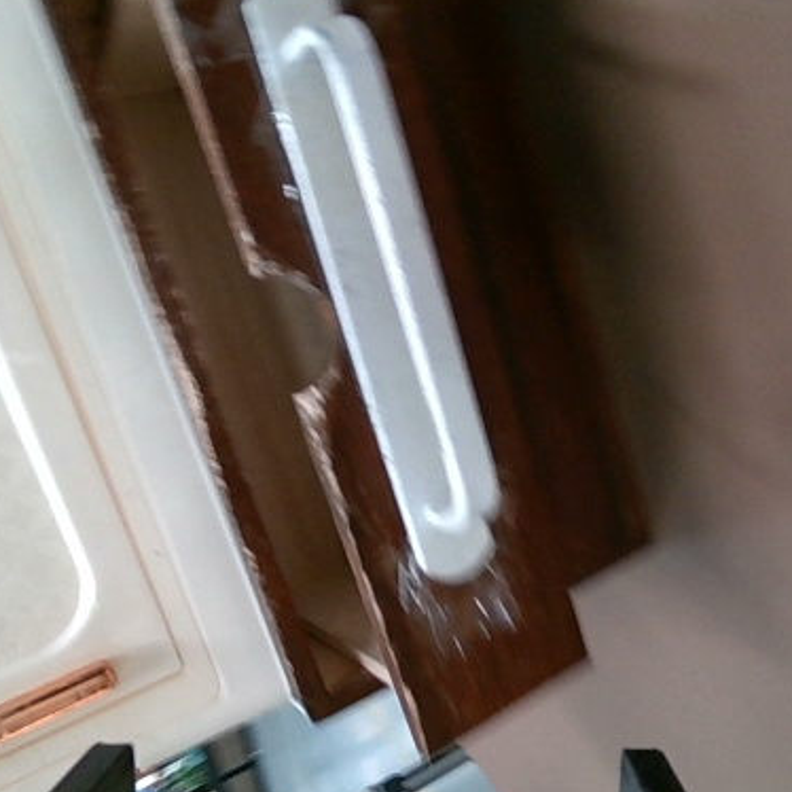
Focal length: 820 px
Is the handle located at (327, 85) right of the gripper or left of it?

left

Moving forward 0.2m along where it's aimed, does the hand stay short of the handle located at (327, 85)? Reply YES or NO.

NO

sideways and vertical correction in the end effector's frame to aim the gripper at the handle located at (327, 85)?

0.020m left, then 0.150m up

